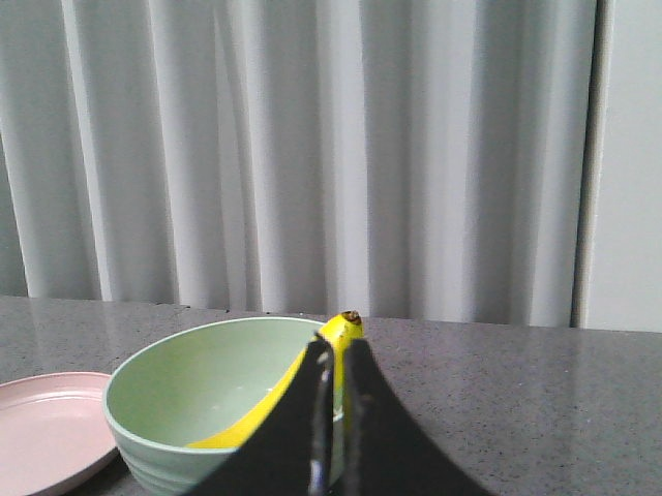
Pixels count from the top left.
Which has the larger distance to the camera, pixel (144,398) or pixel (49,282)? pixel (49,282)
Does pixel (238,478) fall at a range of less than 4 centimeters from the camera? No.
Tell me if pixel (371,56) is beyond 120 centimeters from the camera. No.
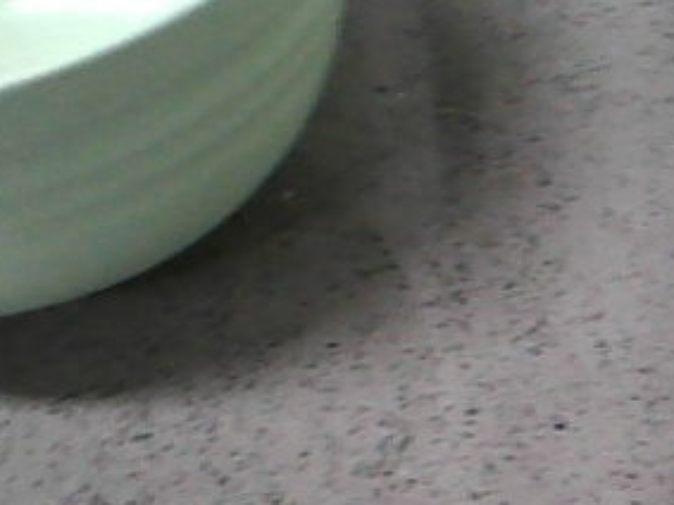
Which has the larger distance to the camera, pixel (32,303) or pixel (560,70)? pixel (560,70)
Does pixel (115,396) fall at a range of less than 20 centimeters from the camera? No.
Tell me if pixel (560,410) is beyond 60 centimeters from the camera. No.
